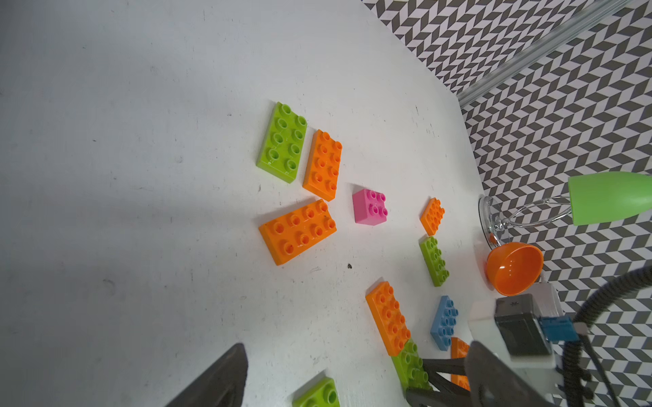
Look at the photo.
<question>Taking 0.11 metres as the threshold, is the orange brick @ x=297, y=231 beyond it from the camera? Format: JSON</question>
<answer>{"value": true}</answer>
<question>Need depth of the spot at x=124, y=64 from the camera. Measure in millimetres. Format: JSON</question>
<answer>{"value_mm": 143}</answer>
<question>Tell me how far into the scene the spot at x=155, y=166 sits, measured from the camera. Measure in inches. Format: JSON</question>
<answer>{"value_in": 5.5}</answer>
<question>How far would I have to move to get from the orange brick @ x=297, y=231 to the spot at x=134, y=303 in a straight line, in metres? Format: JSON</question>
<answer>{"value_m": 0.104}</answer>
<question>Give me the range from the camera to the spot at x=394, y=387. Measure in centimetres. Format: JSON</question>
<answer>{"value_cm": 22.9}</answer>
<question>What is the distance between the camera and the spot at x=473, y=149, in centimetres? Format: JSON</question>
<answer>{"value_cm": 72.6}</answer>
